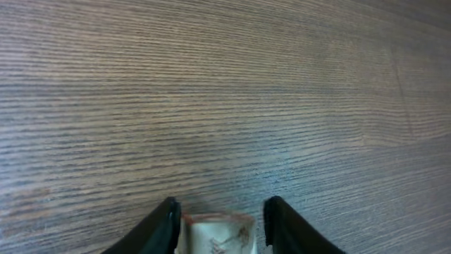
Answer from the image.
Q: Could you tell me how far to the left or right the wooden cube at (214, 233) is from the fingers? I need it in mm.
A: The lateral move that lines the hand up with the wooden cube at (214, 233) is 3 mm to the left.
